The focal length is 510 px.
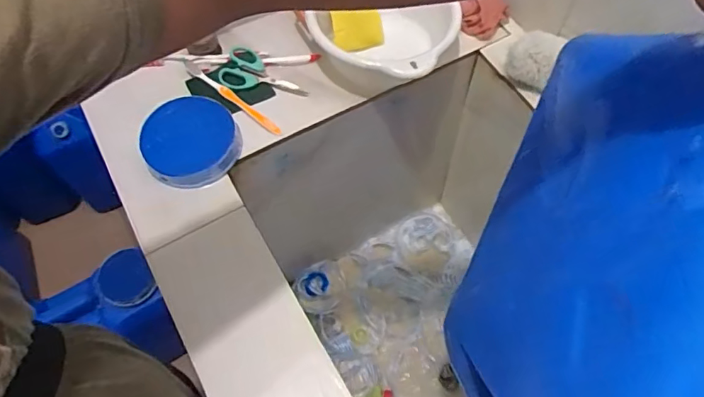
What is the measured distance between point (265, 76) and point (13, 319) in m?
0.481

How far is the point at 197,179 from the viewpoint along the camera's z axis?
632mm

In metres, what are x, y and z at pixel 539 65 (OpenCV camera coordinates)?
(0.248, -0.176, 0.678)

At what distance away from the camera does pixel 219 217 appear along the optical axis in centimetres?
62.3

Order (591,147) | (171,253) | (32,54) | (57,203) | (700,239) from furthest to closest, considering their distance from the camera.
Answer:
(57,203) > (171,253) > (591,147) > (700,239) > (32,54)

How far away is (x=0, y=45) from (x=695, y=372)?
392mm

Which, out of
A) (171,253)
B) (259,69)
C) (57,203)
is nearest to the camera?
(171,253)

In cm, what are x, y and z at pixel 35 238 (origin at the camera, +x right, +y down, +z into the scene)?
(-96.4, 12.2, 155.5)

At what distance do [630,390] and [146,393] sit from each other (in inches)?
13.96

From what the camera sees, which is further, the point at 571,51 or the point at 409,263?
the point at 409,263

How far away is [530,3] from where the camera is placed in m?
0.741

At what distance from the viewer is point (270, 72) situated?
73.2cm

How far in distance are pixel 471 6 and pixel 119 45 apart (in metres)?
0.643

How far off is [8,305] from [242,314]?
28.6 centimetres

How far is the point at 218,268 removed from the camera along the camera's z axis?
1.937ft

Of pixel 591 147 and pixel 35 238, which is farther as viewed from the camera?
pixel 35 238

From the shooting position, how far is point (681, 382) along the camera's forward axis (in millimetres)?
311

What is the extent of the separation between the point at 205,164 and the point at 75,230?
118.0 centimetres

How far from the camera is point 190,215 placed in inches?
24.93

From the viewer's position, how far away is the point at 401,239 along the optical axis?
1.055 m

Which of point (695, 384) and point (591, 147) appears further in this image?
point (591, 147)

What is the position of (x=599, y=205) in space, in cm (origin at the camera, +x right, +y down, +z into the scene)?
(18.2, 0.5, 37.7)

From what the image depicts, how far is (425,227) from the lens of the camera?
42.01 inches
